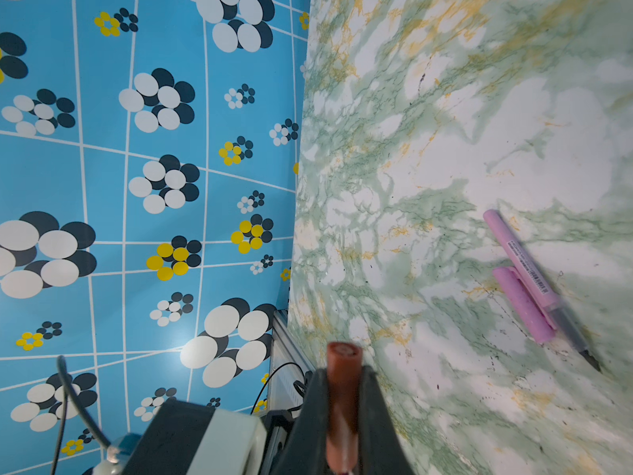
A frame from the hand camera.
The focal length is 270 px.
Checking: how far is pixel (400,101) from my camera right now (centimeters)? Tell me briefly. Relative to the camera, pixel (400,101) sits at a depth of 31.0 centimeters.
For this image, determine the depth of pixel (494,130). Report lengths in centimeters. Tell me briefly. The z-distance from the camera to pixel (494,130) is 21.4 centimeters.
What distance separates pixel (219,450) from pixel (494,130) (centimeters)? Tell me briefly. Pixel (494,130) lies at a distance from pixel (219,450) of about 27.4 centimeters.
Which is the closer of the two, pixel (323,248) or pixel (219,450)? Tell me briefly. Between pixel (219,450) and pixel (323,248), the nearer to the camera turns out to be pixel (219,450).
Tell me how far into the scene pixel (213,19) sits, measured from the camera. Report lengths in centimeters. Tell me briefly. The depth of pixel (213,19) is 51.8 centimeters.
What is the direct line distance between pixel (213,19) and pixel (270,279) (centimeters)? Tell me briefly. The distance from pixel (213,19) to pixel (270,279) is 53.4 centimeters.
Which has the lower depth value, pixel (270,279) or pixel (555,122)? Tell me briefly. Between pixel (555,122) and pixel (270,279), the nearer to the camera turns out to be pixel (555,122).
